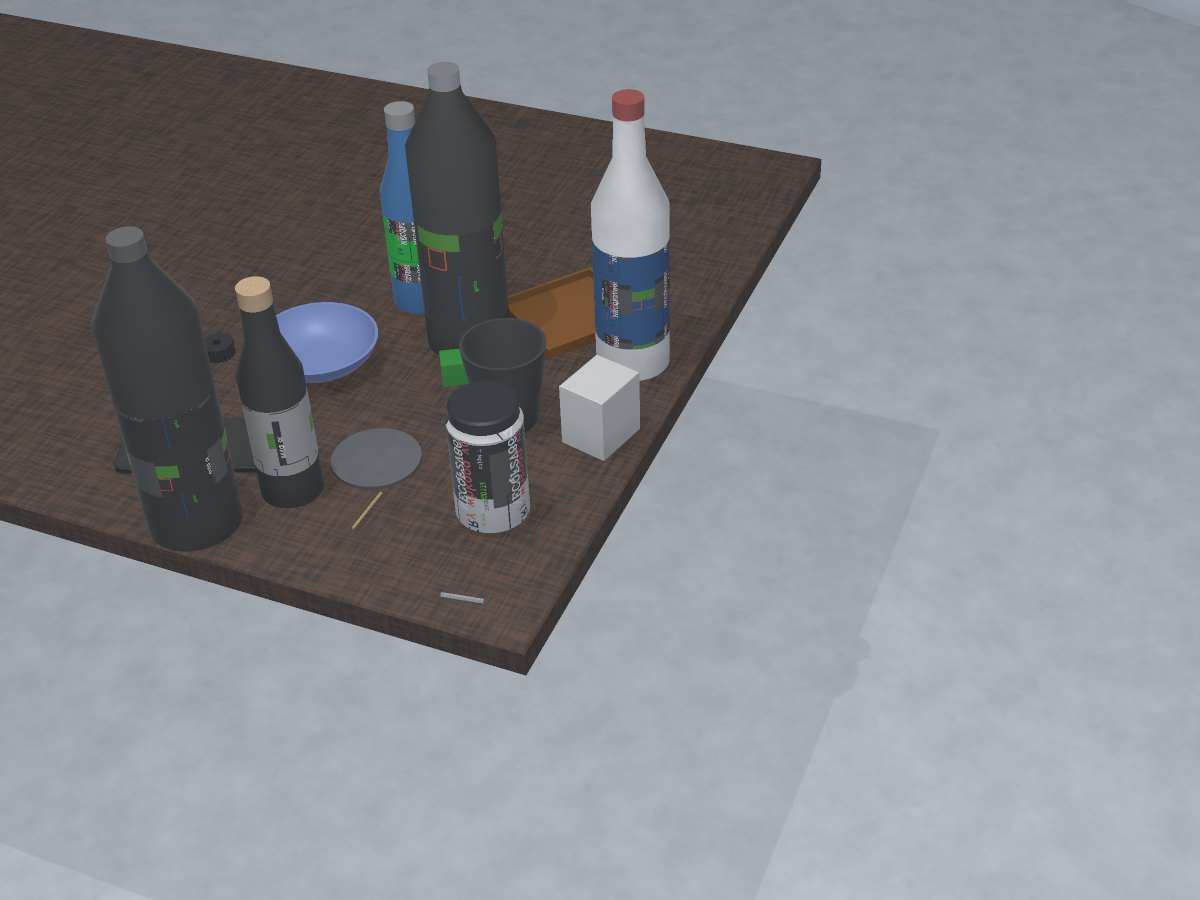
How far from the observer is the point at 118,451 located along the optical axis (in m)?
1.600

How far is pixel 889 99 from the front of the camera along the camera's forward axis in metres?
3.441

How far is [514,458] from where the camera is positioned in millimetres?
1454

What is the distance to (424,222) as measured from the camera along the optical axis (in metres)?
1.610

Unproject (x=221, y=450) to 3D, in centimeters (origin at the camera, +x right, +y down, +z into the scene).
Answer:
(-33.8, 0.0, 146.3)

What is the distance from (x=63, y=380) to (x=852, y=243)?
5.582 feet

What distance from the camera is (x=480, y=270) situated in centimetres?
164.0

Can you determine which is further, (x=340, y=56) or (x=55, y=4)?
(x=55, y=4)

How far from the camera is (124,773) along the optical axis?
212.3 cm

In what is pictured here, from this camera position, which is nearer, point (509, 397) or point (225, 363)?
point (509, 397)

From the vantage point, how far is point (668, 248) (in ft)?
5.259

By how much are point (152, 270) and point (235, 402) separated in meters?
0.333

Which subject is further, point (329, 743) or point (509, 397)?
point (329, 743)

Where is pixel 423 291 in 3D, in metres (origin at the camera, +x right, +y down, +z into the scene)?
(-0.181, -0.163, 1.682)

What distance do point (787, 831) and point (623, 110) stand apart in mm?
964

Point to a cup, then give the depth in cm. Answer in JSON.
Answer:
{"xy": [507, 352], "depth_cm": 162.5}

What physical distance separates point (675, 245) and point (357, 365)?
0.414 metres

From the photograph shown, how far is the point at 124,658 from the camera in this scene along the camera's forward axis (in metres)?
2.279
